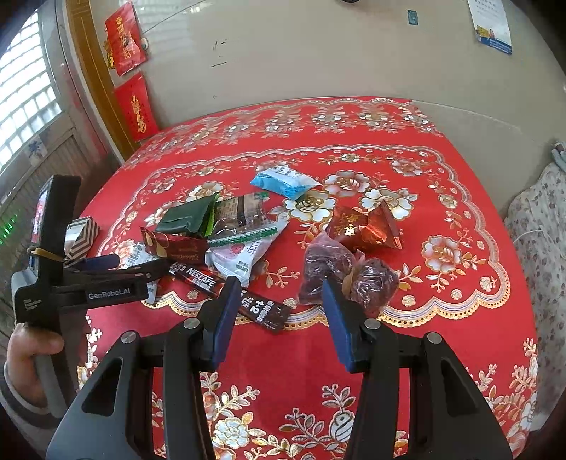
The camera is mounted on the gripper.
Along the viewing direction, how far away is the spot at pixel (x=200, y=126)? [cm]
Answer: 53.8 cm.
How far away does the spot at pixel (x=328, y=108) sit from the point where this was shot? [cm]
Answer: 45.5 cm.
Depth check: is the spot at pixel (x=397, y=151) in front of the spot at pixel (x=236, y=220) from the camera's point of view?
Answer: No.
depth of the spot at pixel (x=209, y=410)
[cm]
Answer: 12.3 cm.
